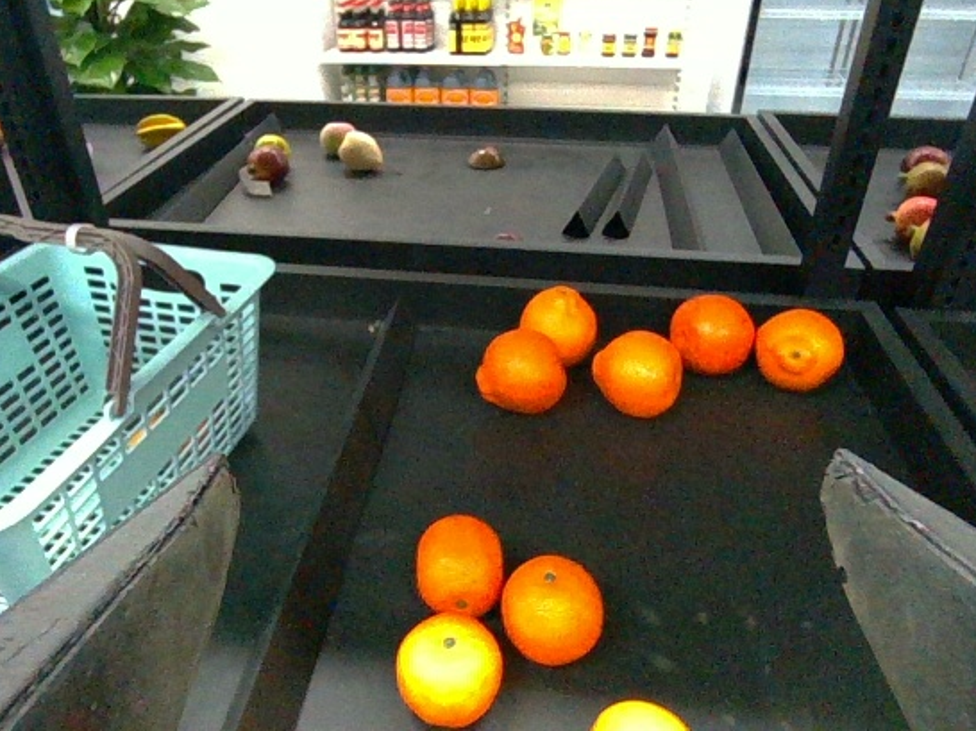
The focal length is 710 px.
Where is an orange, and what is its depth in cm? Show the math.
Pixel: (549, 606)
Edges: (553, 554), (553, 665)
Size in pixels = 665 - 554 = 111 px
Physical size ≈ 8.0 cm
Depth = focal length * physical size / size in pixels = 710 * 8.0 / 111 = 51.2 cm
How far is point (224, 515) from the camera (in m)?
0.095
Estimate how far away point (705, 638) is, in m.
0.558
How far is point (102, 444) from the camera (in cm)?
47.3
